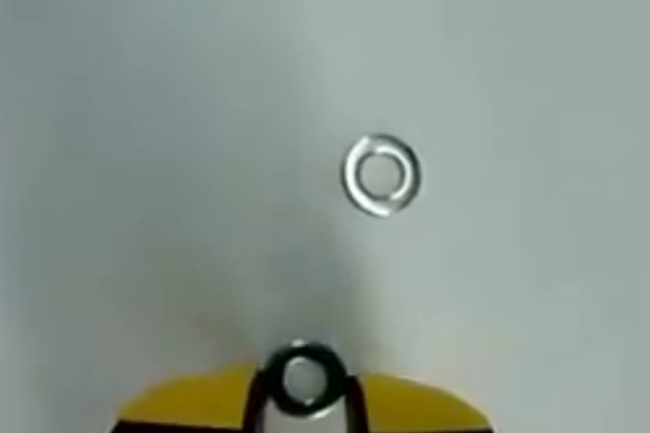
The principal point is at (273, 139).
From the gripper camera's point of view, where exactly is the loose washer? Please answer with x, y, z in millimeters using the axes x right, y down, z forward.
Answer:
(25, 9, 131)
